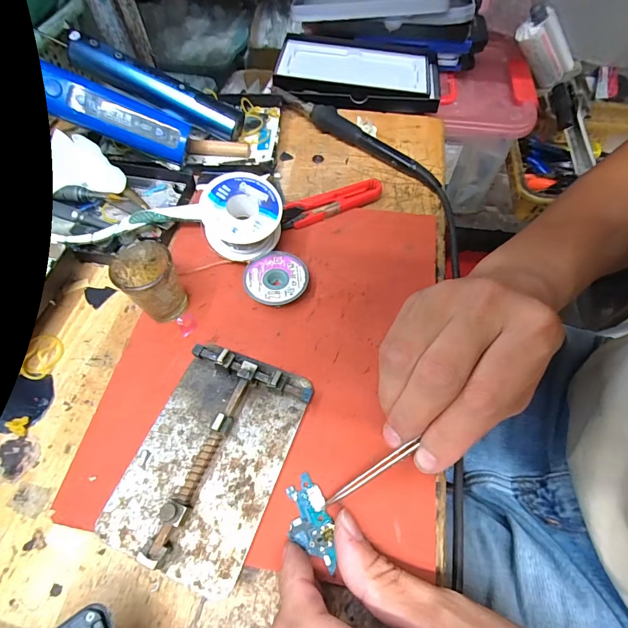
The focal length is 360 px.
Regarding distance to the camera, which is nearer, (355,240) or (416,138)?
(355,240)

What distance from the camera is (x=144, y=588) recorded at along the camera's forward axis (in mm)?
182

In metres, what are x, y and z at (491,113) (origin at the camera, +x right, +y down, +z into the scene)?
(0.208, -0.234, 0.425)

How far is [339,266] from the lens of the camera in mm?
276

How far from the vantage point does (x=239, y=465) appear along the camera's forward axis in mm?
202

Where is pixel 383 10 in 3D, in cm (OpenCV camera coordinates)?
(7.7, -33.5, 40.1)

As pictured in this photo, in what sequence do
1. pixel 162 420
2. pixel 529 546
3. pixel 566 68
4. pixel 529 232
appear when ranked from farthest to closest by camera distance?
pixel 566 68 → pixel 529 546 → pixel 529 232 → pixel 162 420

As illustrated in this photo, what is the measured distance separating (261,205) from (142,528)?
202mm

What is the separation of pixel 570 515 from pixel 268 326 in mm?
287

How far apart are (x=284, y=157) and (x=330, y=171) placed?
4.8 centimetres

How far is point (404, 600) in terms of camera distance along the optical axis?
15.6 cm

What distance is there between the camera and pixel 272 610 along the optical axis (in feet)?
0.583

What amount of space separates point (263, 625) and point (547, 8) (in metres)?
0.628

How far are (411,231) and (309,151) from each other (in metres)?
0.133

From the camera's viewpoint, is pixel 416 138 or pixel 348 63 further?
pixel 348 63

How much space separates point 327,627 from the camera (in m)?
0.136

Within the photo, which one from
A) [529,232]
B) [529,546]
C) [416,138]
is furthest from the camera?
[416,138]

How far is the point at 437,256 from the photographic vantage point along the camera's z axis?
0.283 m

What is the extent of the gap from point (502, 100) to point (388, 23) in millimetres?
162

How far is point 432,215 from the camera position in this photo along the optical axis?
303mm

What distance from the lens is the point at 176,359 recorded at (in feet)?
0.778

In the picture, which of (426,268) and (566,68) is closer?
(426,268)

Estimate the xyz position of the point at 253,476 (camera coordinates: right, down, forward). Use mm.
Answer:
(-33, 89, 200)
